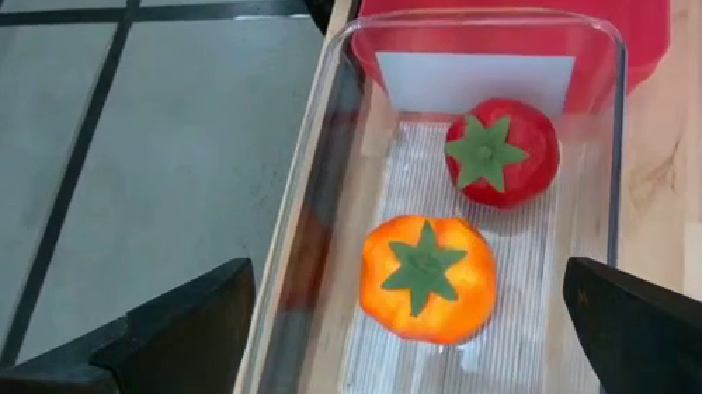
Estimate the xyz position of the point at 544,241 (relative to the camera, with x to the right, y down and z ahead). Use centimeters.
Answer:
(12.5, 2.9, 28.9)

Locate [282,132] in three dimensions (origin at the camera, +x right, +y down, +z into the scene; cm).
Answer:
(-20.6, -19.7, 140.1)

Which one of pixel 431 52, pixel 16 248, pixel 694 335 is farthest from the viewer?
pixel 16 248

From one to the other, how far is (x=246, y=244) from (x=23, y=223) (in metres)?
0.898

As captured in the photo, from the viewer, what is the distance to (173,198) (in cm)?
145.0

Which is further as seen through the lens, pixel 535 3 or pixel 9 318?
pixel 9 318

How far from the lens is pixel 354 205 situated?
0.337 metres

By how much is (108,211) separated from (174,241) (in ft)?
0.980

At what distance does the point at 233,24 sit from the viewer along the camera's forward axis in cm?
160.5

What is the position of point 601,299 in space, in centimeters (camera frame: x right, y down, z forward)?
(5.1, 2.1, 9.0)

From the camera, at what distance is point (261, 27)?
1.562 metres

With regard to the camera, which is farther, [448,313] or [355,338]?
[355,338]

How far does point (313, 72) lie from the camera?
1439 mm

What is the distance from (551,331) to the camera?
272 millimetres

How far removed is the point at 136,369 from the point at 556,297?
268 millimetres

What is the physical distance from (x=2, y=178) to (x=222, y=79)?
0.946m

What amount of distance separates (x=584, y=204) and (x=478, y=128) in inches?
3.77

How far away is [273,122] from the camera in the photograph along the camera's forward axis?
1424 mm

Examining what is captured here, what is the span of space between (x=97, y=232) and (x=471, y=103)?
59.54 inches

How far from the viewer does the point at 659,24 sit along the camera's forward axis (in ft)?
0.808

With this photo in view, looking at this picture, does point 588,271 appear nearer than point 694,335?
No

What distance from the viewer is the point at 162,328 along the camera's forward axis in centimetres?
7.2

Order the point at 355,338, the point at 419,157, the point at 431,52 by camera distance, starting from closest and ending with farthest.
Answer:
the point at 431,52 < the point at 355,338 < the point at 419,157
